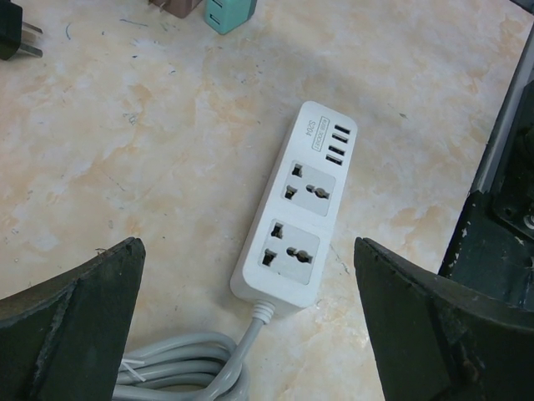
Which has fewer pixel columns between it and the image's right edge: the black plug at (1, 28) or the white power strip at (297, 212)?
the white power strip
If this photo were rotated a quarter turn counterclockwise, would the white power strip at (297, 212) end up below or above the black plug at (1, 28)?
above
